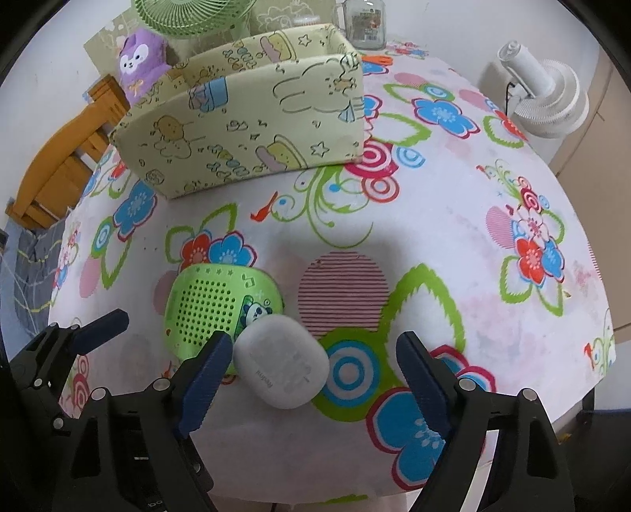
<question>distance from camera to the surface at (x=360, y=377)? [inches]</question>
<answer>5.2 in</answer>
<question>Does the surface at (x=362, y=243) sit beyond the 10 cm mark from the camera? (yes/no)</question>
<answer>Yes</answer>
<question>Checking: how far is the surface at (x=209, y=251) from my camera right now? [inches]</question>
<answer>7.1 in</answer>
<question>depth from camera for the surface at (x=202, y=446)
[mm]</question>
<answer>124 mm</answer>
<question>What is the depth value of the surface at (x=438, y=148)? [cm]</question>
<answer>18.8 cm</answer>
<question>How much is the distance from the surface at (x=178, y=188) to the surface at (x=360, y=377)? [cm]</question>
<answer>21.4 cm</answer>
